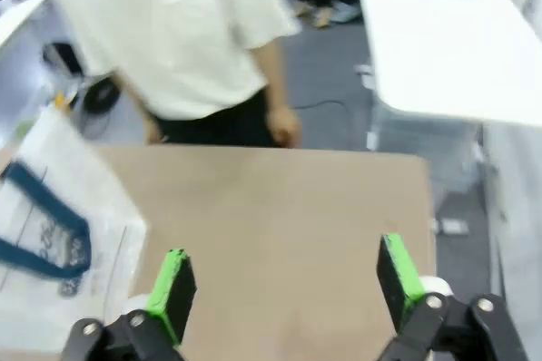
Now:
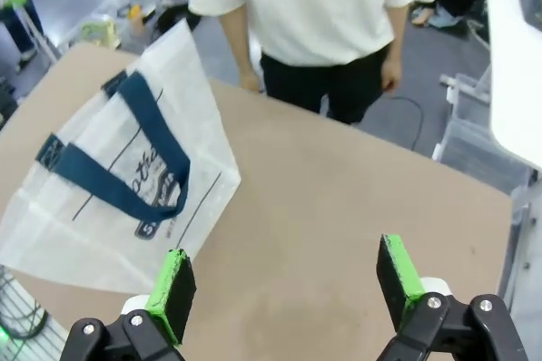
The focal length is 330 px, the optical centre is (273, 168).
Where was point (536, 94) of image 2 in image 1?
[428, 49]
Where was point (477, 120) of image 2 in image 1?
hidden
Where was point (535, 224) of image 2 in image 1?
[498, 174]
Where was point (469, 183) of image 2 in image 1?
[369, 159]
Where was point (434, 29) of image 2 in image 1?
[339, 25]
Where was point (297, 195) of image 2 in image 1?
[200, 225]
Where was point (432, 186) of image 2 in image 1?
[329, 175]
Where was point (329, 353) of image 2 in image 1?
out of view
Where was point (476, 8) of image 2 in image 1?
out of view
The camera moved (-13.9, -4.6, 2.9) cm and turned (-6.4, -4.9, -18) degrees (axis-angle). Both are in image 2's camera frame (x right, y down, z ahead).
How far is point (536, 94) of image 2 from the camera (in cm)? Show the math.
Match in image 1: (428, 49)
Lens distortion: too large to triangulate
Estimated depth ≈ 66.5 cm
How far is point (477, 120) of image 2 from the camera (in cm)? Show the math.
Match in image 1: hidden, so can't triangulate
Estimated depth ≈ 162.1 cm
